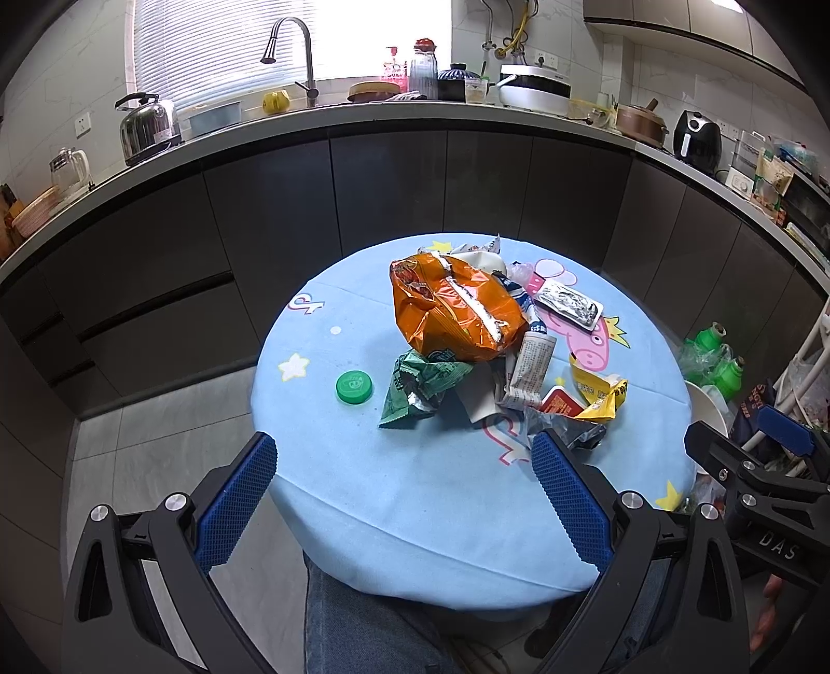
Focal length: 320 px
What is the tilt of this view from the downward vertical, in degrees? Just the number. 47
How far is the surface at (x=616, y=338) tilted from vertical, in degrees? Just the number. 90
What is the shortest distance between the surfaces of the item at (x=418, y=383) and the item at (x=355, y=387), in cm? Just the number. 2.4
